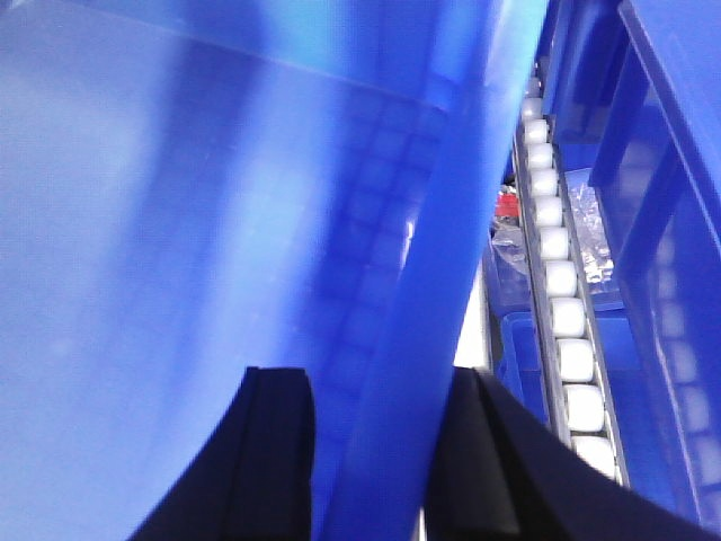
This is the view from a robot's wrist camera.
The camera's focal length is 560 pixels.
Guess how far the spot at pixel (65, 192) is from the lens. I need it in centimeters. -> 30.7 cm
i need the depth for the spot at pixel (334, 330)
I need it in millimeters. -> 273 mm
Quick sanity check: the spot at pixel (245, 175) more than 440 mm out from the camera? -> No
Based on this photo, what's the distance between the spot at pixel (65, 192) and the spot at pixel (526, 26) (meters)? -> 0.253 m
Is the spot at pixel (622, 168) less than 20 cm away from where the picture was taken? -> No
